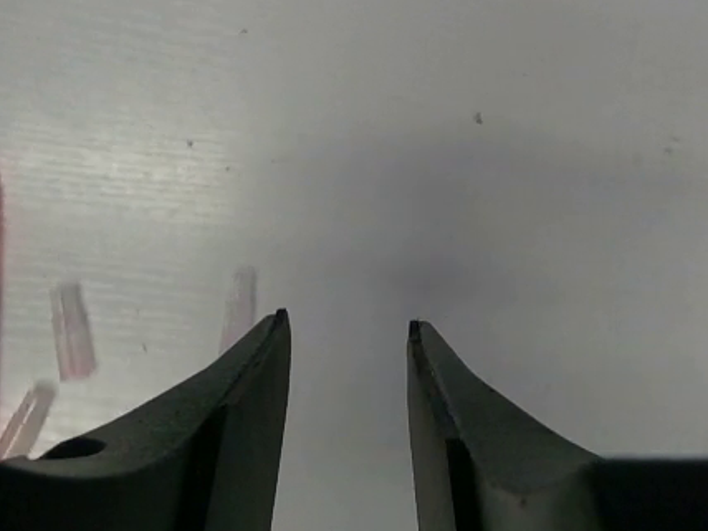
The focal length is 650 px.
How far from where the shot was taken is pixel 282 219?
0.791ft

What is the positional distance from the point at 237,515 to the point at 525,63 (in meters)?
0.21

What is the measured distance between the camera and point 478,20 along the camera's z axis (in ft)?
0.79

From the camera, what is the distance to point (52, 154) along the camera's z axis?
0.23m

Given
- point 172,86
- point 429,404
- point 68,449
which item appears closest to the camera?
point 68,449

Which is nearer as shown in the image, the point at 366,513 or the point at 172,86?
the point at 172,86

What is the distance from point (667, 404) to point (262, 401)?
0.722ft

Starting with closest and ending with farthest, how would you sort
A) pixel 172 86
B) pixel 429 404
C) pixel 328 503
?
pixel 429 404
pixel 172 86
pixel 328 503

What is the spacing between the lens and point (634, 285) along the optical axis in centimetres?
26.2

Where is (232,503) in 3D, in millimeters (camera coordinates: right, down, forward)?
(-17, 34, 93)

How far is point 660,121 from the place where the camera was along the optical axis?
25.5cm

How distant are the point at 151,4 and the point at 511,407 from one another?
19.8cm

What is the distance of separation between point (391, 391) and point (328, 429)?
2.8 cm

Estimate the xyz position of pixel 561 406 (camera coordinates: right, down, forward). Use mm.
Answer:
(86, 58, 265)

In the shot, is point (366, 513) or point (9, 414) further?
point (366, 513)

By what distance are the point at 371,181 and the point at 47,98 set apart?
0.386 feet

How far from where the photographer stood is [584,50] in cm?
24.8

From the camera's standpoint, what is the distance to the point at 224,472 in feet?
0.29

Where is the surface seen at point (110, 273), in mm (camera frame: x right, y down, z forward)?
(-88, 3, 236)

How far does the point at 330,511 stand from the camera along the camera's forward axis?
0.26 m

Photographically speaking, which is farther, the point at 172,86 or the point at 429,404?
the point at 172,86

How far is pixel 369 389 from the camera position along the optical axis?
0.831ft
